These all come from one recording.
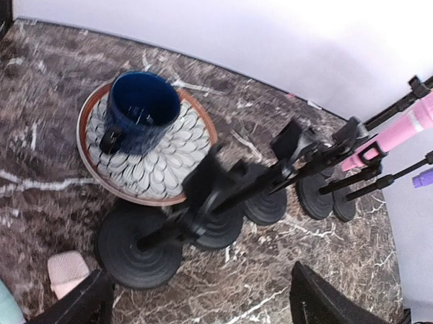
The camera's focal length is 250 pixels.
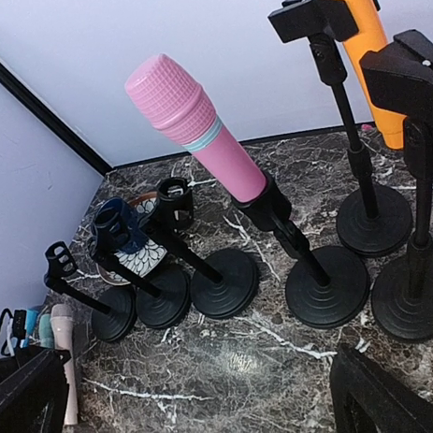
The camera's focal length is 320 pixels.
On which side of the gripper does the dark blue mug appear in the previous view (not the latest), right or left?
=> left
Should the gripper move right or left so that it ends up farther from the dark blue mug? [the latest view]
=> right
